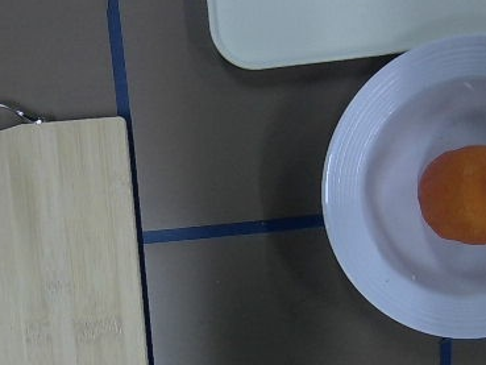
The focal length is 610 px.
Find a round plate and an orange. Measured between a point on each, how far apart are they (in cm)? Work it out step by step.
Round plate: pixel (452, 94), depth ≈ 45.3 cm
Orange: pixel (476, 187), depth ≈ 40.9 cm
Gap across the image ≈ 7.5 cm
Depth gap = 45.3 - 40.9 = 4.4 cm
Straight-line distance = √(gap across the image² + depth gap²) = √(7.5² + 4.4²) = 8.7 cm
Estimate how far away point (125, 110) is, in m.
0.477
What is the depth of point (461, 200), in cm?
41.3
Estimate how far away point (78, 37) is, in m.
0.471
